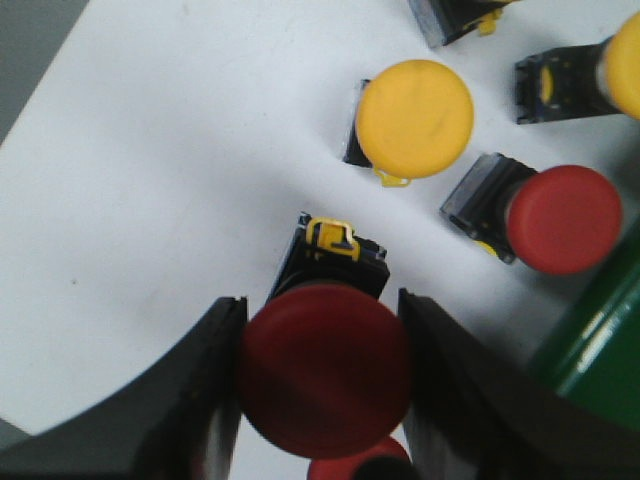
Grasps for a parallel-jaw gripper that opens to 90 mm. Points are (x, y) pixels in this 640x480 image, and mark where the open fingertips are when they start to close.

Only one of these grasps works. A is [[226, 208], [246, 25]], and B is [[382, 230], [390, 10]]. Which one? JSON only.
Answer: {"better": "B", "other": "misses"}

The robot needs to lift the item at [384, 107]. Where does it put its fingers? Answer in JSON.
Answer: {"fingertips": [[384, 43], [410, 201]]}

